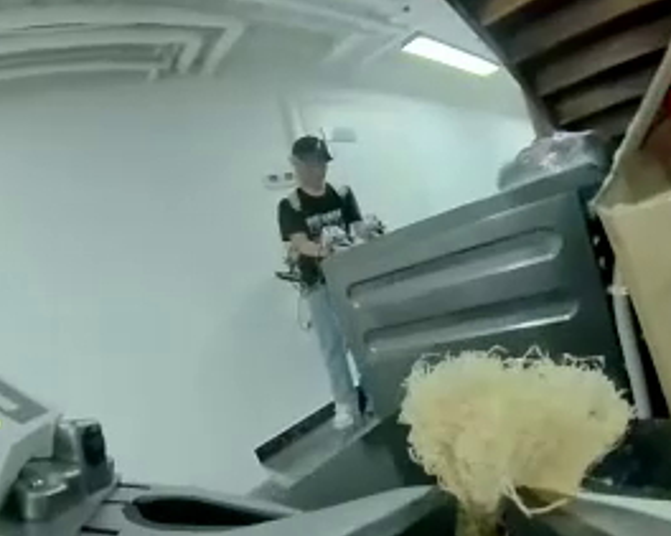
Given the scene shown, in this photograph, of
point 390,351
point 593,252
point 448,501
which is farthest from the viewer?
point 390,351

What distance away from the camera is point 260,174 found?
7.823ft

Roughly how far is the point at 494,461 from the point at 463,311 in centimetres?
51.5

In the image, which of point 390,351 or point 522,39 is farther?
point 522,39

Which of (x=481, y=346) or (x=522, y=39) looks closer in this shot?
(x=481, y=346)

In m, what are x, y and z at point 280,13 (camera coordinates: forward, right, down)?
(2.085, -0.381, -1.409)

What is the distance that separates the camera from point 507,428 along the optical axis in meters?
0.086

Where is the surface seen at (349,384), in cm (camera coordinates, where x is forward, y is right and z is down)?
(222.8, 6.0, 67.6)

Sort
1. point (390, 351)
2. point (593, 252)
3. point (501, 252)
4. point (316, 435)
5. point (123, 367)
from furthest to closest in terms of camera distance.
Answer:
point (316, 435) → point (123, 367) → point (390, 351) → point (501, 252) → point (593, 252)

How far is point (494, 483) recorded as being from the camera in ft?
0.278

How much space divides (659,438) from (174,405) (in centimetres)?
211.9

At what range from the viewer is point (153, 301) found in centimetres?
200.3

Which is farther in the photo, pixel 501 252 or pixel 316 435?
pixel 316 435

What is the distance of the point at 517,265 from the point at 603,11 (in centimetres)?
164.4

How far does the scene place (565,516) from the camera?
2.66 inches

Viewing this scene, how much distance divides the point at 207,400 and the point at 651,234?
7.091 feet

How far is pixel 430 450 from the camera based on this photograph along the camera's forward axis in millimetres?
96

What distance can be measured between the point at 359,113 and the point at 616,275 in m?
2.656

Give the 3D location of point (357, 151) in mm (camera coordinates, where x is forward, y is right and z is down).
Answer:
(2765, 128, -829)

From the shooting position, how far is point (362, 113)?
282.6cm

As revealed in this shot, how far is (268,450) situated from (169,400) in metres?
0.620

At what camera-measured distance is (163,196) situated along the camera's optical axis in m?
2.098

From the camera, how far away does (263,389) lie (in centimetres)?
221.5
